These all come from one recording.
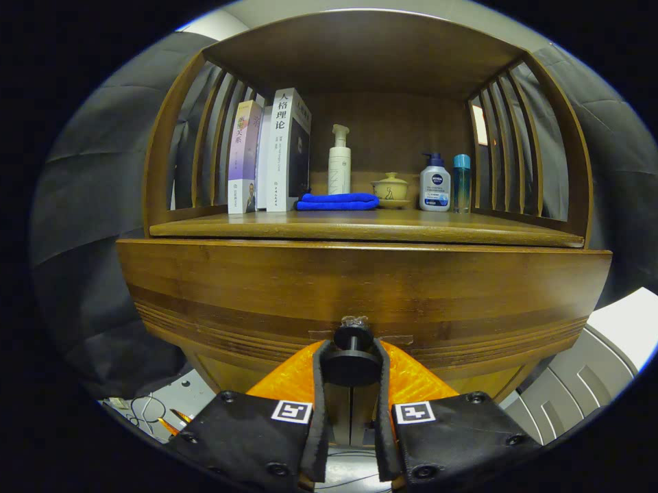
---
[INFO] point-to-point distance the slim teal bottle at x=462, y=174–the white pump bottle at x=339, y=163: 10 inches
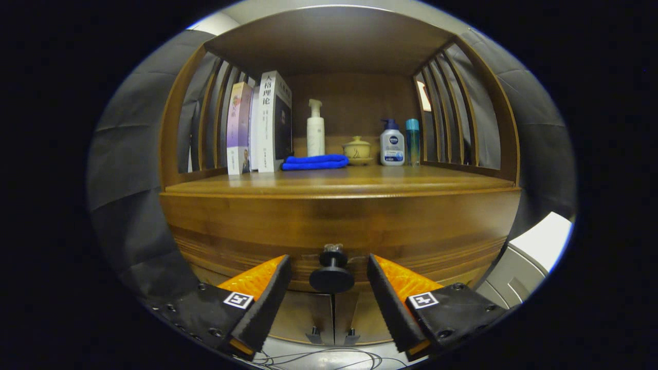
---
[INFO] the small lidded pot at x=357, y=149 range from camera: 15 inches
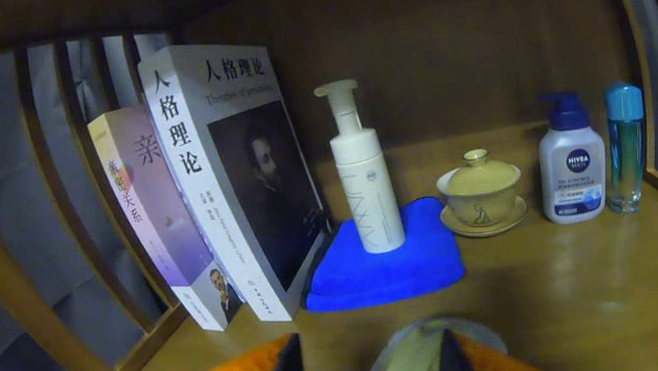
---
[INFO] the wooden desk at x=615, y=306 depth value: 6 inches
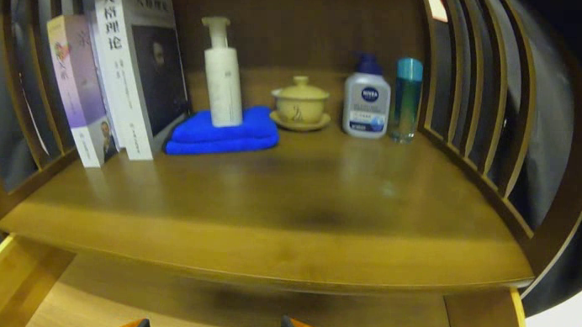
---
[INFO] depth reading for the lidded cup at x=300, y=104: 14 inches
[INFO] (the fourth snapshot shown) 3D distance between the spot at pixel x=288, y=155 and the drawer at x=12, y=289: 14 inches
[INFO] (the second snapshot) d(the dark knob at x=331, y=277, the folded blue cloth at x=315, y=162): 10 inches
